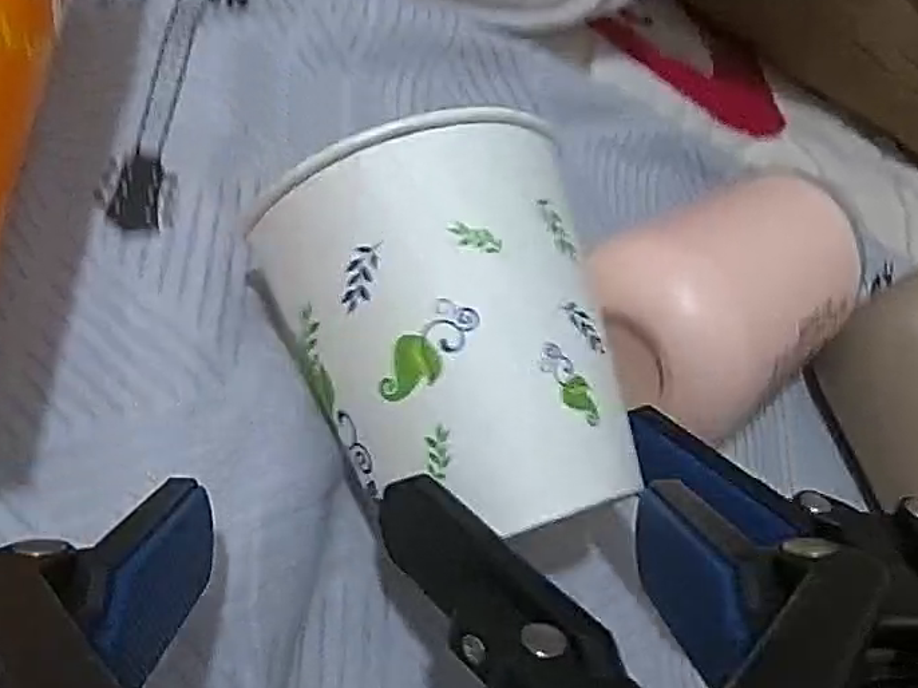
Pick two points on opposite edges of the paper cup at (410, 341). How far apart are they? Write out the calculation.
True span ≈ 6.1 cm
Edge pixels: (302, 371), (591, 291)
Span in the image = √((591 - 302)² + (371 - 291)²) = 300 px
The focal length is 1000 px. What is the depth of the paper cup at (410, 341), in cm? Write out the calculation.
Distance from the camera = focal length × true span / span in the image = 1000 × 6.1 / 300 = 20.3 cm
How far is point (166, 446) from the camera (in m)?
0.198
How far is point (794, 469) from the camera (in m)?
0.316
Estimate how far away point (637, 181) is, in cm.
34.1
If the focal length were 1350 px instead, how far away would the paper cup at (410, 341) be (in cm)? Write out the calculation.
Distance from the camera = focal length × true span / span in the image = 1350 × 6.1 / 300 = 27.4 cm
